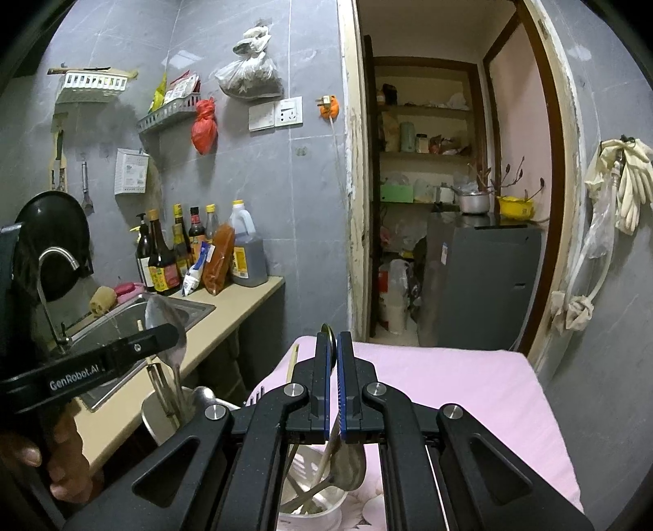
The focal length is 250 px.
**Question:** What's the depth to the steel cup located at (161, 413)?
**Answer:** The depth is 17.4 centimetres.

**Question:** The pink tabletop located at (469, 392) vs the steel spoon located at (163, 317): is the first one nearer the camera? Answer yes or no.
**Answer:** No.

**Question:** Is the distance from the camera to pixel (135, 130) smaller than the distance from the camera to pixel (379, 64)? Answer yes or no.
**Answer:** Yes.

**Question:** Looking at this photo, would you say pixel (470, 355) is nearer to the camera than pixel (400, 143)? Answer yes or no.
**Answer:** Yes.

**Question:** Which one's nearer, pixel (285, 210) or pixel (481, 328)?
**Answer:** That's pixel (285, 210).

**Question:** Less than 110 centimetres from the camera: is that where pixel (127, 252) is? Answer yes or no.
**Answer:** Yes.

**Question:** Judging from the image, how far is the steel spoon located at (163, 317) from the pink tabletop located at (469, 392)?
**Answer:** I get 40.9 centimetres.

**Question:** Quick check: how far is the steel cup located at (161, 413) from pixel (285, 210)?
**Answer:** The distance is about 63.1 centimetres.

